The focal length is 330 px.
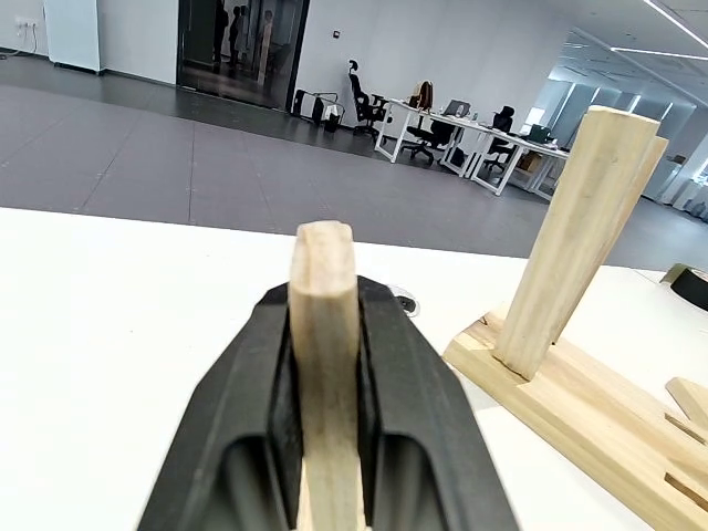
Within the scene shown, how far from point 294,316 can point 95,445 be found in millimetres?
197

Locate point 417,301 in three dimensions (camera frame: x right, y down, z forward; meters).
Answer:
(0.084, 0.028, 0.418)

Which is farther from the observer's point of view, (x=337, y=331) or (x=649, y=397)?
(x=649, y=397)

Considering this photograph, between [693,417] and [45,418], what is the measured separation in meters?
0.587

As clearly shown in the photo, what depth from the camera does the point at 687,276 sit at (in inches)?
30.53

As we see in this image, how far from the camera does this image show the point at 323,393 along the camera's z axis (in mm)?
72

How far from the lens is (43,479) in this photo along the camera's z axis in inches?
6.50

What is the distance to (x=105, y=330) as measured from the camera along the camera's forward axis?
0.834ft

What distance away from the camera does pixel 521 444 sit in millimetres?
268

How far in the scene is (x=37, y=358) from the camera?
21.9 centimetres

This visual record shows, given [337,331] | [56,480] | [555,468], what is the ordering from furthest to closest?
[555,468] → [56,480] → [337,331]

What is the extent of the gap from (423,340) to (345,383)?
0.061 feet

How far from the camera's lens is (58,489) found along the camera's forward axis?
0.164m

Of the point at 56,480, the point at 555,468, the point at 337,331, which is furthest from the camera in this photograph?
the point at 555,468

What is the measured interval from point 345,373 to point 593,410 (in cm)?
32.1

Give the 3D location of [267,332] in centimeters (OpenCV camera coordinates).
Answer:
(-1.7, 1.1, 6.9)

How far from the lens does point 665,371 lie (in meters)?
0.450

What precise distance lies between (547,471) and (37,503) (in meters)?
0.315

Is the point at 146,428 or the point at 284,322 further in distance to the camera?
the point at 146,428

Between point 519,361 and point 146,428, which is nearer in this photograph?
point 146,428

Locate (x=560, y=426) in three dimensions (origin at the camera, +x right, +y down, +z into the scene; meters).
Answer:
(0.169, 0.119, 0.270)

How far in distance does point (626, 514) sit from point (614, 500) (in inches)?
0.41

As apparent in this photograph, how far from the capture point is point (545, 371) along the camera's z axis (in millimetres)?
321
